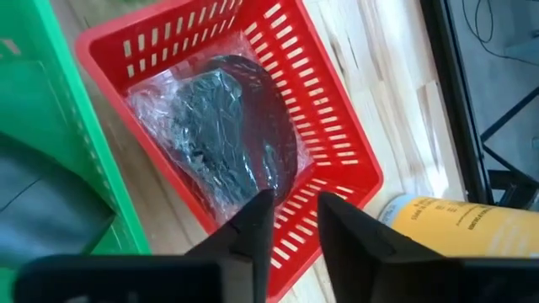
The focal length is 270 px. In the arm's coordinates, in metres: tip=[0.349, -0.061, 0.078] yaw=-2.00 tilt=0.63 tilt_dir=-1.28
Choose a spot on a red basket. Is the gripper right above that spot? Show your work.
Red basket: at (131, 47)
Where the gripper would land: (243, 189)
Offset right in the picture ≈ -0.060 m
Offset up in the picture ≈ 0.068 m
Picture right, in the arm's axes = (cos(yaw), sin(yaw)) = (cos(-2.00), sin(-2.00)) = (-0.416, -0.909)
Picture up, in the arm's axes = (-sin(yaw), cos(yaw)) = (0.909, -0.416)
Move = offset right * picture right + offset up * picture up = -0.060 * (-0.416, -0.909) + 0.068 * (0.909, -0.416) = (0.087, 0.026) m
Target = tip + move = (0.349, -0.061) + (0.087, 0.026) = (0.436, -0.035) m
Length of the move = sqrt(0.087^2 + 0.026^2) = 0.091 m
Lined up (within 0.02 m)? 0.091 >= 0.02, so no
